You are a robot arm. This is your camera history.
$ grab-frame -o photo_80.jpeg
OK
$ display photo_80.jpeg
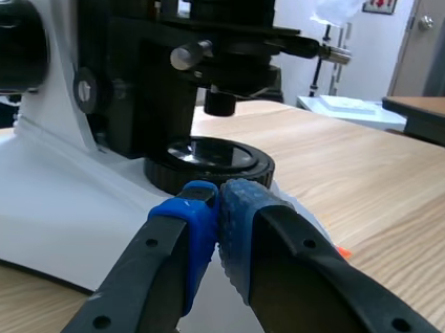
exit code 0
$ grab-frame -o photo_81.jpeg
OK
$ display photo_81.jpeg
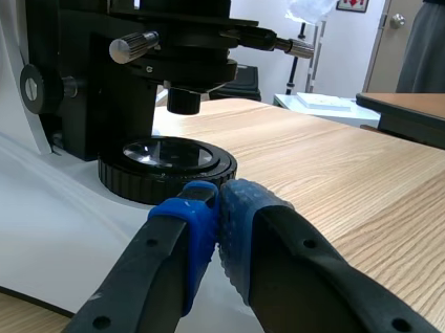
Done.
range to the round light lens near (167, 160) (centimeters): 18.4
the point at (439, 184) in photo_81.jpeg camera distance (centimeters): 47.5
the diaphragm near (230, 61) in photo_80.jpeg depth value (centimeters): 18.1
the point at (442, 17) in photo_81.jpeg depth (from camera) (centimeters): 141.8
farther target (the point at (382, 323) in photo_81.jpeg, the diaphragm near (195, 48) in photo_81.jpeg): diaphragm near (195, 48) in photo_81.jpeg
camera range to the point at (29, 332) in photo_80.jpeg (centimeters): 18.7
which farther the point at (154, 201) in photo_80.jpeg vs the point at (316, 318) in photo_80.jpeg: point at (154, 201) in photo_80.jpeg
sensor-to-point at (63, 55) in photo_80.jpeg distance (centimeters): 22.3
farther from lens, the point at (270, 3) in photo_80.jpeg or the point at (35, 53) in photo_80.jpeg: point at (35, 53) in photo_80.jpeg
